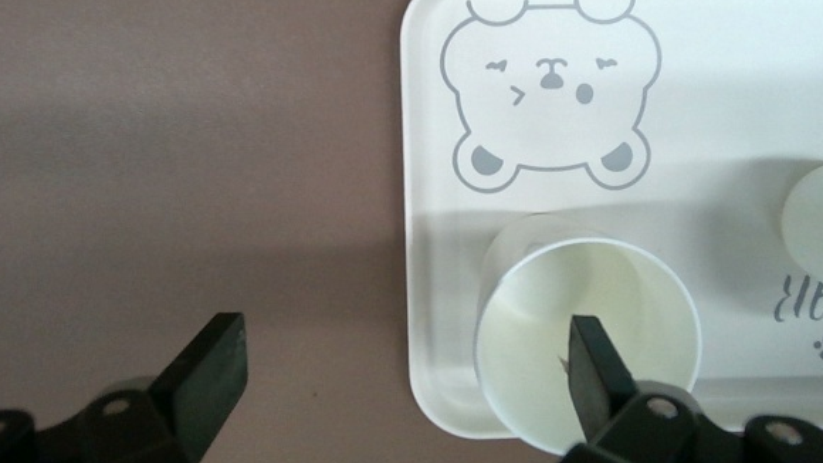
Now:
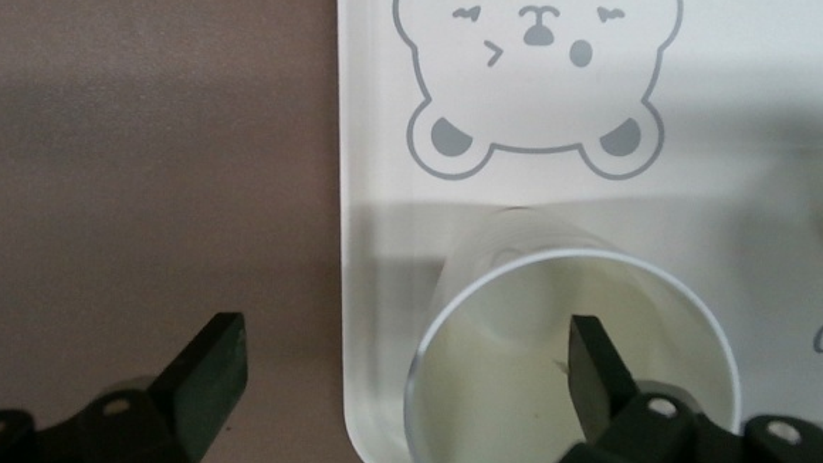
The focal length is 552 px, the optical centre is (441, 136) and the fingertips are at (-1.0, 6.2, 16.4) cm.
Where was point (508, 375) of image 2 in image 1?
[536, 344]
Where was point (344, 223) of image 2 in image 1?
[407, 229]
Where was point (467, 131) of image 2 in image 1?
[499, 155]
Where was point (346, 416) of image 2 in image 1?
[412, 381]
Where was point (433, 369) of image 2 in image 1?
[479, 337]
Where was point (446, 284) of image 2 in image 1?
[486, 276]
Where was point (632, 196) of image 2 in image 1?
[627, 202]
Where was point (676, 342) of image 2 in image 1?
[661, 313]
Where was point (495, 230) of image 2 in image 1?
[523, 231]
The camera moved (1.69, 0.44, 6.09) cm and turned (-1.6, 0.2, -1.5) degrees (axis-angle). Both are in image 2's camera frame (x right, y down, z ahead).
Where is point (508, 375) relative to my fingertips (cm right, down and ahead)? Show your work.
Same point in image 1: (536, 344)
Lens distortion: small
With the camera's turn undone = (536, 344) rotated by (1.6, -0.2, 1.5) degrees = (528, 329)
Shift in y = 329 − 375 = -46 px
Pixels from centre = 329 − 136 = 193 px
Depth = (focal length × move down − pixels from centre × move ahead) / shift = (552 × 0.44 − 193 × 6.09) / (-46) = (242.88 − 1175.37) / (-46) = -932.49 / (-46) = 20.3 cm
Right of the camera = (x − centre x) × depth / focal length = (508 − 441) × 20.3 / 552 = 2.5 cm
Down from the camera = (y − centre y) × depth / focal length = (375 − 136) × 20.3 / 552 = 8.8 cm
Offset = (right, down, depth) − fingertips = (2.5, 8.8, 20.3) − (-1.0, 6.2, 16.4) = (3.5, 2.6, 3.9) cm
Between the fingers? no
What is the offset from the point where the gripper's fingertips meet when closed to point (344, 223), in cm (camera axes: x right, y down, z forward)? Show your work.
Same point in image 1: (407, 229)
Lens distortion: small
With the camera's turn undone = (407, 229) rotated by (1.6, -0.2, 1.5) degrees = (403, 212)
Shift in x = 403 − 344 = 59 px
Pixels from centre = 403 − 441 = -38 px
Depth = (focal length × move right − pixels from centre × move ahead) / shift = (552 × 1.69 − (-38) × 6.09) / 59 = (932.88 − (-231.42)) / 59 = 1164.3 / 59 = 19.7 cm
Right of the camera = (x − centre x) × depth / focal length = (344 − 441) × 19.7 / 552 = -3.5 cm
Down from the camera = (y − centre y) × depth / focal length = (223 − 136) × 19.7 / 552 = 3.1 cm
Offset = (right, down, depth) − fingertips = (-3.5, 3.1, 19.7) − (-1.0, 6.2, 16.4) = (-2.5, -3.1, 3.3) cm
Between the fingers? no
